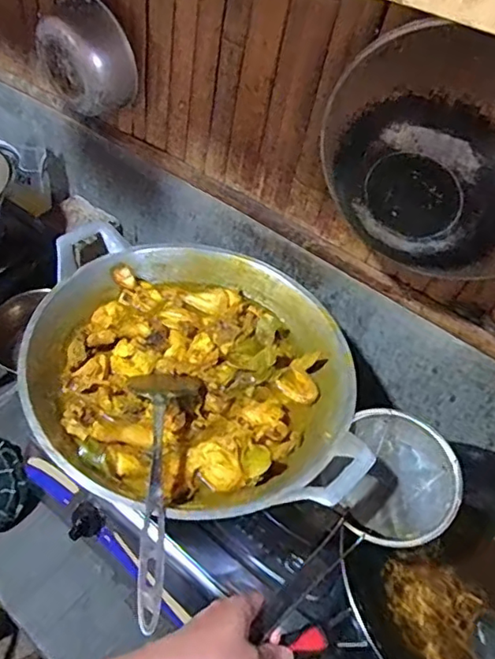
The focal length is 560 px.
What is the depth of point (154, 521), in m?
0.60
